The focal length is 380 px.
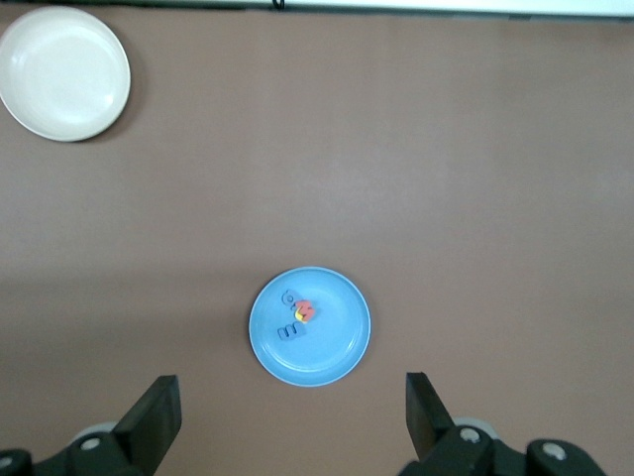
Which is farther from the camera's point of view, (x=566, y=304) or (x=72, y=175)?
(x=566, y=304)

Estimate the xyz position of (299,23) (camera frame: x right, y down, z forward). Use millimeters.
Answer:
(-32, -354, 624)

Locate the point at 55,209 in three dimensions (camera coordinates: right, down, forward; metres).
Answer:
(-0.425, -0.048, 0.613)

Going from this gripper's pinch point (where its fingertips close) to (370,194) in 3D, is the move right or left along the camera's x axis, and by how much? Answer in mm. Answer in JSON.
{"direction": "right", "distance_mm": 98}

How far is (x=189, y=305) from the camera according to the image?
2.077 feet

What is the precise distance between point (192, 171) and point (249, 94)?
0.155 m

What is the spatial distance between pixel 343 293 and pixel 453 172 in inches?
10.93

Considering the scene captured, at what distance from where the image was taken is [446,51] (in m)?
0.641

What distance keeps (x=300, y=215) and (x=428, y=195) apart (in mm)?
219

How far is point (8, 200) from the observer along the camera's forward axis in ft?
1.994

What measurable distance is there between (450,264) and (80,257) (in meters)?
0.614

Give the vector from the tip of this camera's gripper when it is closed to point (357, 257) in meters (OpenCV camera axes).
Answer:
(0.075, -0.030, 0.483)

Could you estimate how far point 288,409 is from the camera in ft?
2.137

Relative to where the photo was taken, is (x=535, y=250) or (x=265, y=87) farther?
(x=535, y=250)

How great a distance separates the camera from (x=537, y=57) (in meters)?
0.651

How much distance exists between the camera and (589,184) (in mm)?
667

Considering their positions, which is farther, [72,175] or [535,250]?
[535,250]

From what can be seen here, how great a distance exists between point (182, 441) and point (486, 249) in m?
0.614

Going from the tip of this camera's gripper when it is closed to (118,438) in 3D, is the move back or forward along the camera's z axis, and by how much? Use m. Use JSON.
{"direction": "back", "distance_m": 0.052}

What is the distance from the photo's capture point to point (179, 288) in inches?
24.84

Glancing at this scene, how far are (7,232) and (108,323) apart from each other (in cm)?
21.5

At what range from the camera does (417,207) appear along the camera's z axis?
65.0cm

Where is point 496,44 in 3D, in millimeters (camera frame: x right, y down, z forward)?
(302, -332, 646)

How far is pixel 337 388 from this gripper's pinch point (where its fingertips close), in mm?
530

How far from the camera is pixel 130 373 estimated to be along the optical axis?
0.632m
